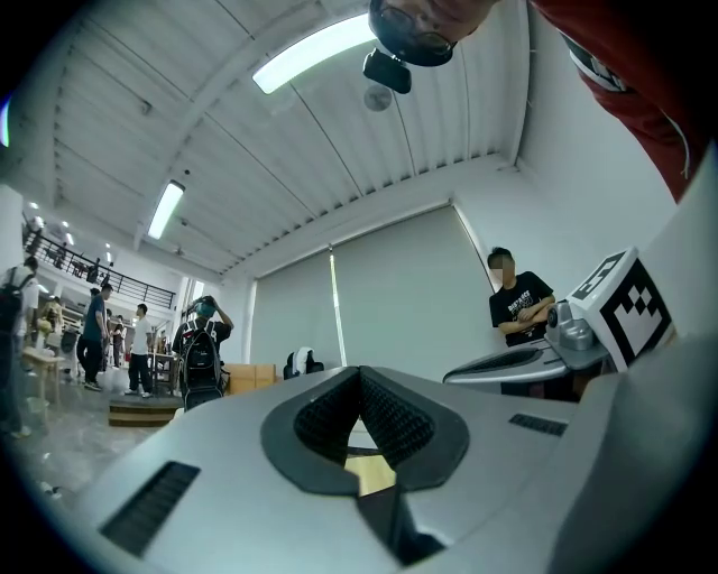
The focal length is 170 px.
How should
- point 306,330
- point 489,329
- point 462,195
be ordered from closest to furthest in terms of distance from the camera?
point 489,329, point 462,195, point 306,330

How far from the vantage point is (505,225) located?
1560 mm

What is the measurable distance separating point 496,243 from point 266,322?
11.814 ft

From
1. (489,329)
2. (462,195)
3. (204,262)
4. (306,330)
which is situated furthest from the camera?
(204,262)

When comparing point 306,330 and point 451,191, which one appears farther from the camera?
point 306,330

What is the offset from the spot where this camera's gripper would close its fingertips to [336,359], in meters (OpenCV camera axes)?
(-0.306, 0.981, 2.058)

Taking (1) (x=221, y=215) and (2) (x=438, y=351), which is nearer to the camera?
(2) (x=438, y=351)

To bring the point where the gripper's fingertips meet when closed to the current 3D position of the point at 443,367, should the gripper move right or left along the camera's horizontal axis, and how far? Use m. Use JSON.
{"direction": "right", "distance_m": 0.962}

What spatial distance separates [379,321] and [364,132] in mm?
2195

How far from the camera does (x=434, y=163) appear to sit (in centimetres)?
185.7

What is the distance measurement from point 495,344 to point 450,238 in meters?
1.417

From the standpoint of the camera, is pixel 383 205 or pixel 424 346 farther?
pixel 383 205

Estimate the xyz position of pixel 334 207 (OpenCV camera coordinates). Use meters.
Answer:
(-0.350, -1.144, 2.427)

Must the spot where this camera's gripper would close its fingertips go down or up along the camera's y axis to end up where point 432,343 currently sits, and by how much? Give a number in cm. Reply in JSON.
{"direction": "down", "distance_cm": 64.3}

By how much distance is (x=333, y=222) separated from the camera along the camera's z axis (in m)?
2.425

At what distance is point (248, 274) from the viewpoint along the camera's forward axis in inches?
120.66

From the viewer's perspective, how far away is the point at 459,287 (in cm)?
183.7

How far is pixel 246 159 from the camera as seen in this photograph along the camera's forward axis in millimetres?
1444

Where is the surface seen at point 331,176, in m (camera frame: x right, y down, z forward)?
(-0.333, -1.348, 1.915)

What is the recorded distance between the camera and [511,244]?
58.83 inches

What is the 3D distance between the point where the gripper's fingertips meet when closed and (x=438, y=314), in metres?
2.004

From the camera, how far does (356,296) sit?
2.310 m

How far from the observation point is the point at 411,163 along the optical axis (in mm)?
1855

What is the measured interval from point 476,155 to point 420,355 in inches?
109.07

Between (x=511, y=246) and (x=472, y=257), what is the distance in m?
0.472

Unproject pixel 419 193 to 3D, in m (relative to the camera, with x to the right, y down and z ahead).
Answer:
(0.820, -1.210, 2.046)

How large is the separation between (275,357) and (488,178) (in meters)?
4.192
